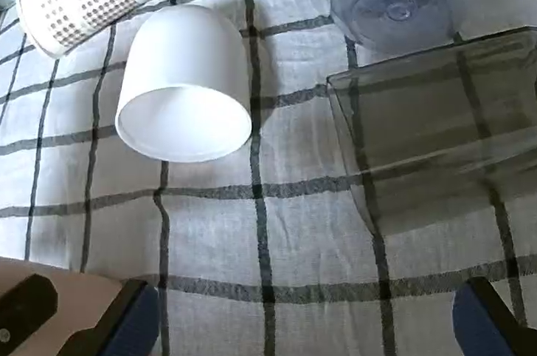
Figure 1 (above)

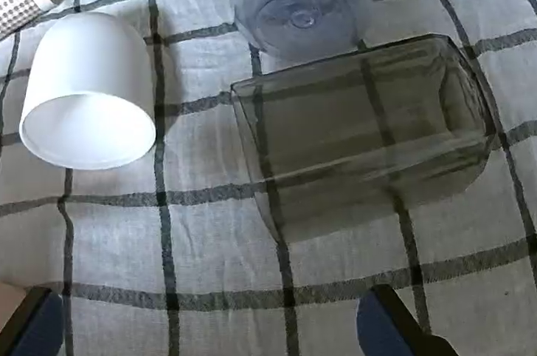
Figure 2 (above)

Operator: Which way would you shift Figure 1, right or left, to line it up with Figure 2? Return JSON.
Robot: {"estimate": "left"}
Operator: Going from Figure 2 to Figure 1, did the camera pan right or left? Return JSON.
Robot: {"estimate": "left"}
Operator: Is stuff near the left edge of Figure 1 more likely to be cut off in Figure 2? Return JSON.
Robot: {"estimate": "yes"}
